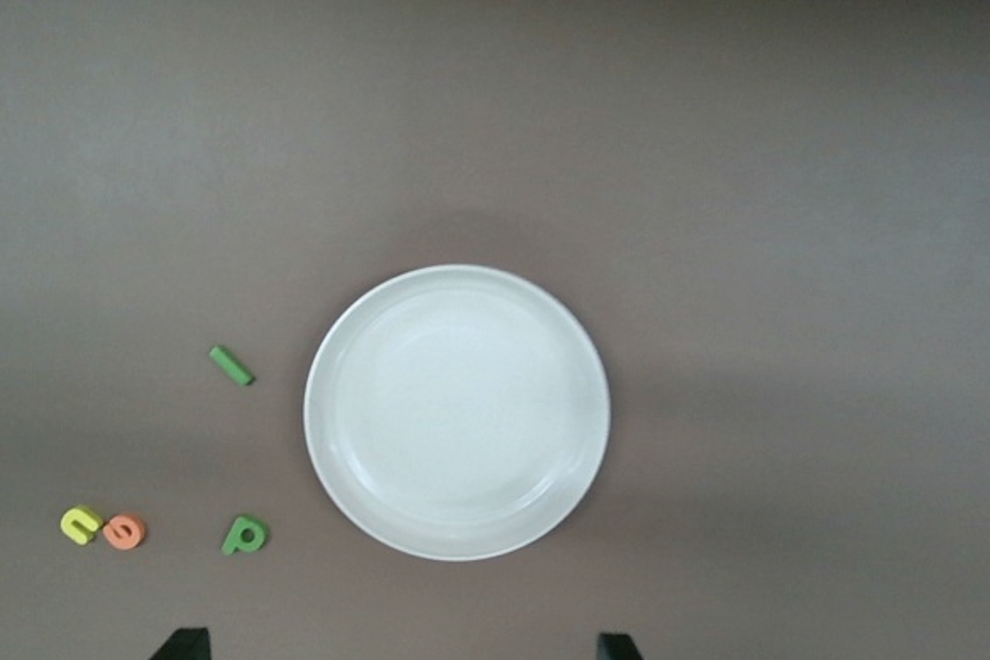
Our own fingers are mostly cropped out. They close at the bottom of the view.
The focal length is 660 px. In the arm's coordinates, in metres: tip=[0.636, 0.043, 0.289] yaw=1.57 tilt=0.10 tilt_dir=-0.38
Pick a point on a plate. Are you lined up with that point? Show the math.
Plate: pixel (457, 396)
Where the gripper would land: (447, 410)
Offset right in the image: about 0.007 m
Offset up in the image: about 0.009 m
Image right, in the arm's axes = (cos(yaw), sin(yaw)) = (cos(1.57), sin(1.57)) = (0.001, 1.000)
Image up, in the arm's axes = (-sin(yaw), cos(yaw)) = (-1.000, 0.001)
Move = offset right * image right + offset up * image up = 0.007 * (0.001, 1.000) + 0.009 * (-1.000, 0.001) = (-0.009, 0.007) m
Target = tip + move = (0.636, 0.043) + (-0.009, 0.007) = (0.627, 0.050) m
Length of the move = sqrt((-0.009)^2 + 0.007^2) = 0.011 m
Lined up (within 0.02 m)? 0.011 < 0.02, so yes
